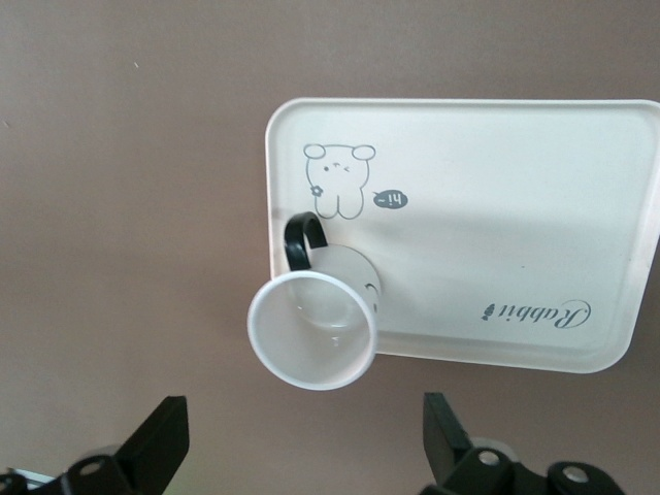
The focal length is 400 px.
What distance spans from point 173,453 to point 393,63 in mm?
289

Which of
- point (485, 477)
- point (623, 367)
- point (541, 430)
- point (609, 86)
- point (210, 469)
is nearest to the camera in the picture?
point (485, 477)

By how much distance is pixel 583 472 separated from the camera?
94 millimetres

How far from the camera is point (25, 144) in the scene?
38.0 centimetres

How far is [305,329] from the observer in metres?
0.36

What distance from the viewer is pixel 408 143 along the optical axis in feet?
1.04

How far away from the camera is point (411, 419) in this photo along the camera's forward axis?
39.4cm

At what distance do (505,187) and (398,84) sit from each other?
0.382 feet

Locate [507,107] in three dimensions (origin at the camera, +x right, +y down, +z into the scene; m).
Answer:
(0.131, -0.108, 0.298)

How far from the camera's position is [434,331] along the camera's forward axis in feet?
1.19

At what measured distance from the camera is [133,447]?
11.5 centimetres

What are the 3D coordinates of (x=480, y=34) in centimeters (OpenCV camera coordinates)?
(10.7, -15.8, 28.8)

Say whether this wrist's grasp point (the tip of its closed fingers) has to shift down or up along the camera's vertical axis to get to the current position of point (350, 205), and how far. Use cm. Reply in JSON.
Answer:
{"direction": "up", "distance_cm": 10.2}

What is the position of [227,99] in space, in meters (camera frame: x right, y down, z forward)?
(-0.089, -0.128, 0.334)

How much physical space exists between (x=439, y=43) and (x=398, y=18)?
0.04 m

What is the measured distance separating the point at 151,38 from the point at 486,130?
0.928 feet

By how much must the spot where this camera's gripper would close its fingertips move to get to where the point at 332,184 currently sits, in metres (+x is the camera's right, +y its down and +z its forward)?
(0.010, -0.120, 0.174)

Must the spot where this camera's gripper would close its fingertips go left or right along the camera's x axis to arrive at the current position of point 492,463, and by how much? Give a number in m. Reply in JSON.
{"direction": "right", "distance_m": 0.051}

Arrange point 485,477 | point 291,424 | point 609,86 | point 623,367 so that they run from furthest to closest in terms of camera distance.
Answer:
point 291,424
point 623,367
point 609,86
point 485,477

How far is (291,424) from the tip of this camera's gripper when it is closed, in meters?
0.29

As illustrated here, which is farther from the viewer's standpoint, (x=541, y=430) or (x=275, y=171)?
(x=541, y=430)

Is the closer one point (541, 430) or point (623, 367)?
point (623, 367)

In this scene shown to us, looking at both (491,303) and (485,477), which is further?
(491,303)

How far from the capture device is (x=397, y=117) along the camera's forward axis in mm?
314

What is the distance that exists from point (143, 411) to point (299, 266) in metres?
0.31

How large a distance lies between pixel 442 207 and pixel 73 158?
34.3cm

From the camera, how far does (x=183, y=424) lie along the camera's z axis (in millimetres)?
147
